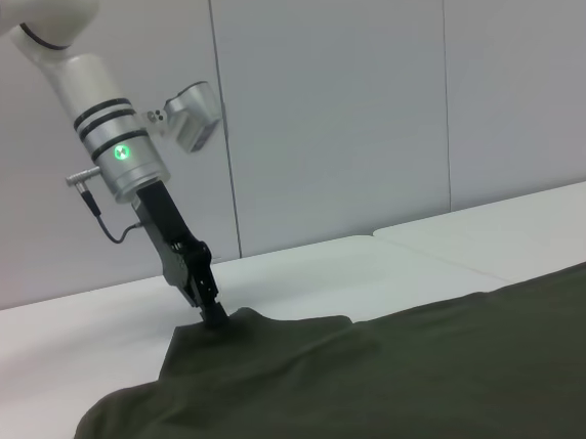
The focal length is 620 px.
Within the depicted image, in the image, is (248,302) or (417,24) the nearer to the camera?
(248,302)

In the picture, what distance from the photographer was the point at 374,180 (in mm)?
1000

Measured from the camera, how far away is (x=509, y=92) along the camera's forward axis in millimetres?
1078

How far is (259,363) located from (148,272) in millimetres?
365

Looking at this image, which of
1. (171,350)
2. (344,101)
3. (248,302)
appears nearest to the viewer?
(171,350)

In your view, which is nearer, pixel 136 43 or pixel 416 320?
pixel 416 320

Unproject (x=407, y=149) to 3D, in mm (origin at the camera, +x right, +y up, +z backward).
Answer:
(187, 114, -1015)

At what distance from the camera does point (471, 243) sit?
88.1 centimetres

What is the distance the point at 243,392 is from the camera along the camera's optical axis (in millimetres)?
510

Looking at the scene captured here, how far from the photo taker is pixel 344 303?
2.303 ft

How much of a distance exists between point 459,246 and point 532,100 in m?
0.389

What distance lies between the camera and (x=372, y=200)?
100.6cm

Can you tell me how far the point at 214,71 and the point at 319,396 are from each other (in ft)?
1.689

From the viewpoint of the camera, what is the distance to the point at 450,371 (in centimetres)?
51.6

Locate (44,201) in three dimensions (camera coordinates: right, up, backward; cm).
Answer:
(-31.6, 2.4, -79.5)

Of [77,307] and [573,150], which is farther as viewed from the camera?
[573,150]

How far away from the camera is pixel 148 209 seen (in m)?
0.598

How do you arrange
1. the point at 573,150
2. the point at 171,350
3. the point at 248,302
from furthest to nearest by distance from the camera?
the point at 573,150 > the point at 248,302 > the point at 171,350

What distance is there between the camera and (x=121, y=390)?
20.23 inches

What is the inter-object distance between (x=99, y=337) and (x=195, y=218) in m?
0.254

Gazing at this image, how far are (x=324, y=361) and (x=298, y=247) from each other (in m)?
0.415

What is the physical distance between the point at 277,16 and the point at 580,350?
1.926 feet

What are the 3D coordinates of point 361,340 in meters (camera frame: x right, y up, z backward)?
(0.063, -0.112, -0.577)
